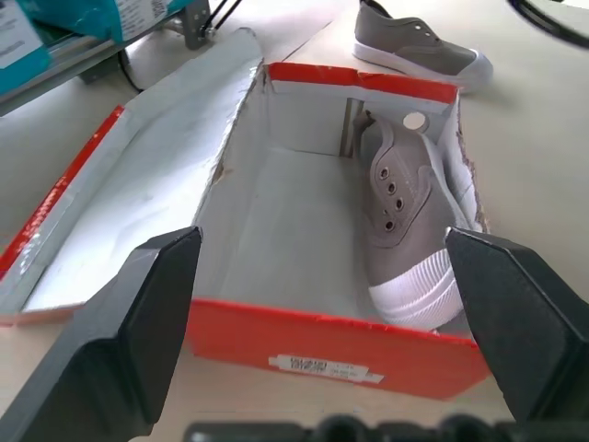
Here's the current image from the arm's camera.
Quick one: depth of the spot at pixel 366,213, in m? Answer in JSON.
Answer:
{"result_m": 0.263}
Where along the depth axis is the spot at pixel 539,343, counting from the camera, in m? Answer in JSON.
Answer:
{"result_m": 0.066}
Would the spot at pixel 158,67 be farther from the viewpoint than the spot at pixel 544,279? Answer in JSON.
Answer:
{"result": true}
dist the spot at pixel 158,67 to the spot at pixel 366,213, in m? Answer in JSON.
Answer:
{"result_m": 0.309}
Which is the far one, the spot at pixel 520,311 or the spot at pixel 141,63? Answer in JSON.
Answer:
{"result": "spot at pixel 141,63"}
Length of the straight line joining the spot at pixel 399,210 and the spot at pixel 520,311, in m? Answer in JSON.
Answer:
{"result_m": 0.147}
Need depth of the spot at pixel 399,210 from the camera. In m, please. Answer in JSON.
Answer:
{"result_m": 0.215}
